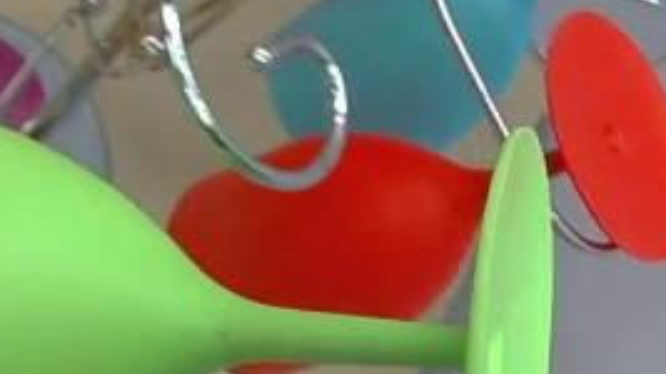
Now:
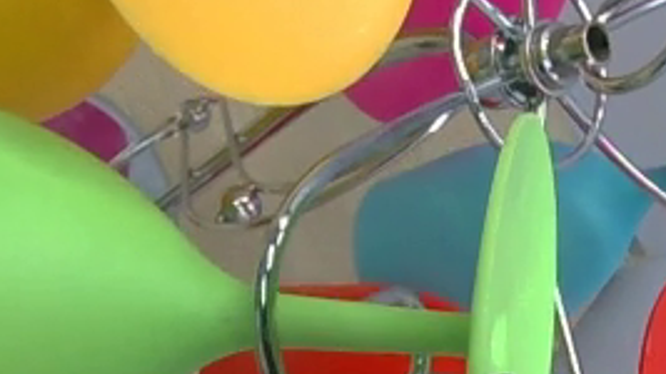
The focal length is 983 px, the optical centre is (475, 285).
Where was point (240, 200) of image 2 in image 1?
[147, 40]
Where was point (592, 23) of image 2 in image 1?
out of view
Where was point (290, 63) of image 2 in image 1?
out of view
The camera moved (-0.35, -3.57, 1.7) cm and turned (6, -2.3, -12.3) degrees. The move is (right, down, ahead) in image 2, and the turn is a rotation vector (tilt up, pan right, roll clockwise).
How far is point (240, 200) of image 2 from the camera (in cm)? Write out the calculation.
Match in image 1: (147, 40)
Lens distortion: small
With the camera's turn undone = (147, 40) rotated by (-6, 2.3, 12.3) degrees = (244, 91)
Shift in y = 91 - 200 = -109 px
Pixels from centre = 91 - 285 = -194 px
Depth = (focal length * move down - pixels from centre * move ahead) / shift = (983 * (-3.57) - (-194) * 1.7) / (-109) = (-3509.31 - (-329.8)) / (-109) = -3179.51 / (-109) = 29.2 cm
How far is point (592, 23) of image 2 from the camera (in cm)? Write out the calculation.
Match in image 1: out of view, so can't triangulate
Depth ≈ 23.7 cm
